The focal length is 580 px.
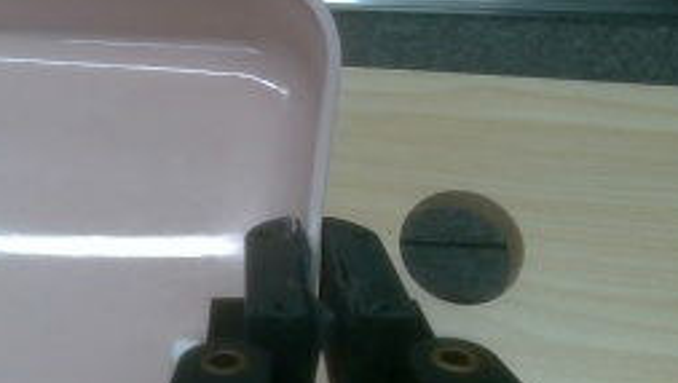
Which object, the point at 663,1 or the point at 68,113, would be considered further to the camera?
the point at 663,1

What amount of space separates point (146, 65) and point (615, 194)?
0.196 m

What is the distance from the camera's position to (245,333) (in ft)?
0.248

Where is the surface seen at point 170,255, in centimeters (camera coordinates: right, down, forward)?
(-4.8, 1.8, 16.0)

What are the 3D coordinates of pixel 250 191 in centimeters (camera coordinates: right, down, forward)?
(-2.5, 0.0, 16.3)

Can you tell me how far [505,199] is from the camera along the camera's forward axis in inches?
10.10

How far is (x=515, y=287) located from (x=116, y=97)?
0.168 m

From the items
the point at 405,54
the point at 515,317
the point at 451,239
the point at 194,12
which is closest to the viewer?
the point at 194,12

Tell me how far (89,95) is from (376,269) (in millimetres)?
122

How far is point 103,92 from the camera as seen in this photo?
170 mm

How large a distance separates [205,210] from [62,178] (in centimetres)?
4.5

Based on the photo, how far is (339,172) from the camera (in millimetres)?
259

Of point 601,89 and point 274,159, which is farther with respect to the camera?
point 601,89

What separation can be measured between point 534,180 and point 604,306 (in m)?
0.057

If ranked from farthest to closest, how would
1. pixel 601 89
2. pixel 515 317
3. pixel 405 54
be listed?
pixel 405 54, pixel 601 89, pixel 515 317

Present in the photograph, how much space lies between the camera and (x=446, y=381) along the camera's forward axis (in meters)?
0.066

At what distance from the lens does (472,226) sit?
0.862 feet

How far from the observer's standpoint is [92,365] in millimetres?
151

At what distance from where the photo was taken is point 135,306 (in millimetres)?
156

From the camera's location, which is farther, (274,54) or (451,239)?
(451,239)

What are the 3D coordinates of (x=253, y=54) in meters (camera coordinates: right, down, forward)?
(-0.025, -0.040, 0.171)

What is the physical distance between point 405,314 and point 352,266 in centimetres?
1.5

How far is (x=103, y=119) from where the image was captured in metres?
0.169
